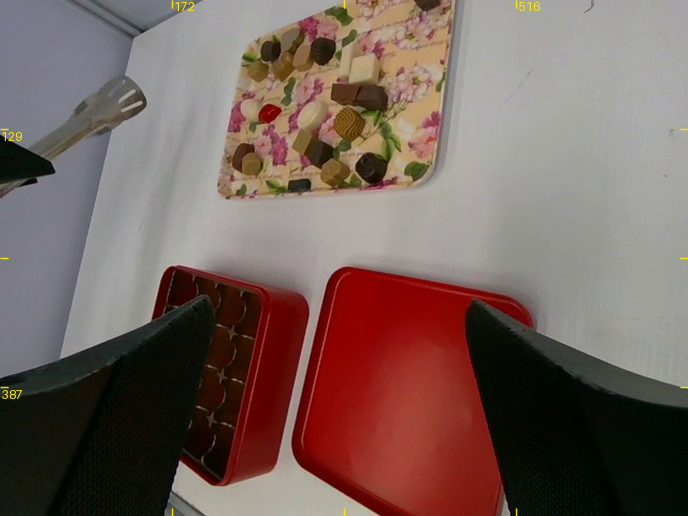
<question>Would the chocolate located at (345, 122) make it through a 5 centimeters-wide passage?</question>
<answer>Yes.</answer>
